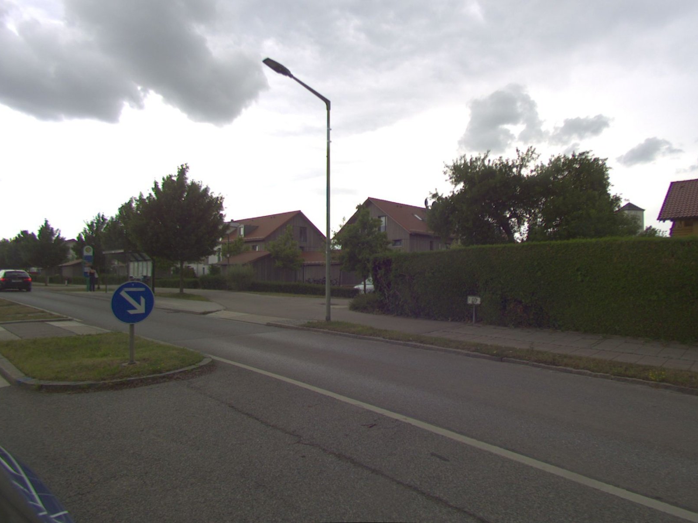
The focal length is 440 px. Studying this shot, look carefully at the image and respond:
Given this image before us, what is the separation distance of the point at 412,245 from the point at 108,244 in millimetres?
28357

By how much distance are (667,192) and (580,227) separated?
2050 centimetres

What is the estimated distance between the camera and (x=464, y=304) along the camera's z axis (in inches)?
461

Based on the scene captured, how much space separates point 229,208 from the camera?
25.9m

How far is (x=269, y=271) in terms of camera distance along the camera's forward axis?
36809mm

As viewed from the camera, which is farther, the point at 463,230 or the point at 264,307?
the point at 264,307

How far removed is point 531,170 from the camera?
17584mm

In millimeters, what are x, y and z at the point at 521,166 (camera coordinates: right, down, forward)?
(7011, -3756, 17415)

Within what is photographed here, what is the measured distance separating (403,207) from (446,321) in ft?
140

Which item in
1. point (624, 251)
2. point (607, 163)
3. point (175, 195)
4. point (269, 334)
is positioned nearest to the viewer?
point (624, 251)

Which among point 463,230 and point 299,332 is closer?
point 299,332

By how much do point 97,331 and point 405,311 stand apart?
8.27 meters

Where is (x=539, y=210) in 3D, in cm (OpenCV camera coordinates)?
(712, -184, 1592)

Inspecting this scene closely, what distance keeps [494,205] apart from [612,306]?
29.2 ft

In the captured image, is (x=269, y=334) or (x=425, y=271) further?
(x=425, y=271)

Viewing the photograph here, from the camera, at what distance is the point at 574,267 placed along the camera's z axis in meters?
9.38

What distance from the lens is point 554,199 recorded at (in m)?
15.2

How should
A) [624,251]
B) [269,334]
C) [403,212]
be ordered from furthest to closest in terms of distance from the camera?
[403,212] > [269,334] > [624,251]

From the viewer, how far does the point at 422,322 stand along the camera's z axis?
1263 cm

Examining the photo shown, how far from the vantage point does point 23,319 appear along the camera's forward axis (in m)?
13.5

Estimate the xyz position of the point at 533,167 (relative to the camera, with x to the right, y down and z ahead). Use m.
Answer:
(7.59, -3.77, 17.53)

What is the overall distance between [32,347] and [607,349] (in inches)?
423

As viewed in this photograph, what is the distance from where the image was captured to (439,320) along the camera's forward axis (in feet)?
40.4
